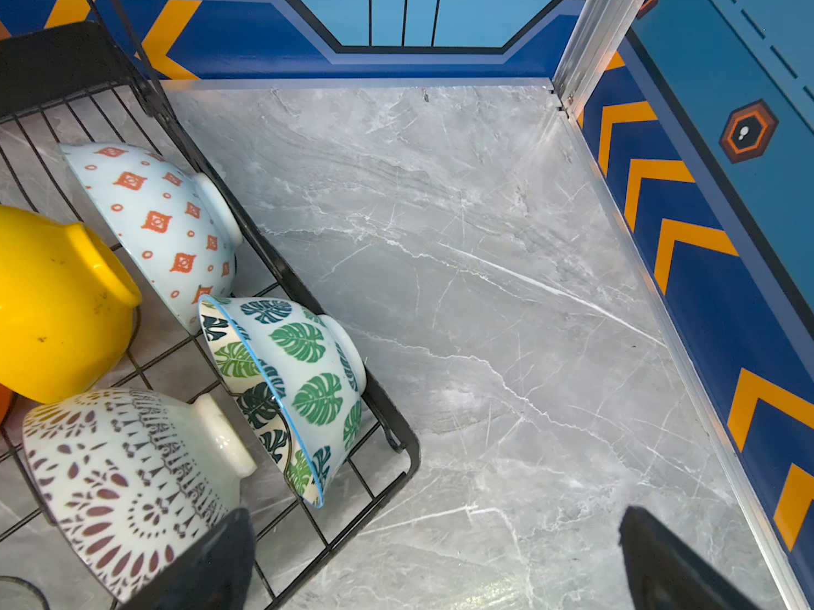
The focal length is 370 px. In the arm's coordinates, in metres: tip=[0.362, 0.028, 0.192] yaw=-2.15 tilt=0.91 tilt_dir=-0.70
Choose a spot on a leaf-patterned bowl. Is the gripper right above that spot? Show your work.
Leaf-patterned bowl: pixel (310, 367)
Going straight down, the gripper lands at: (400, 513)
Error right in the image ~ -0.052 m
Error up in the image ~ 0.060 m
Image right, in the arm's axes = (cos(yaw), sin(yaw)) = (cos(-2.15), sin(-2.15)) = (-0.547, -0.837)
Image up, in the arm's axes = (-sin(yaw), cos(yaw)) = (0.837, -0.547)
Move = error right * image right + error up * image up = -0.052 * (-0.547, -0.837) + 0.060 * (0.837, -0.547) = (0.079, 0.011) m
Target = tip + move = (0.362, 0.028) + (0.079, 0.011) = (0.441, 0.039) m
Distance to move = sqrt(0.079**2 + 0.011**2) = 0.080 m
Lined up (within 0.02 m)? 0.080 >= 0.02, so no
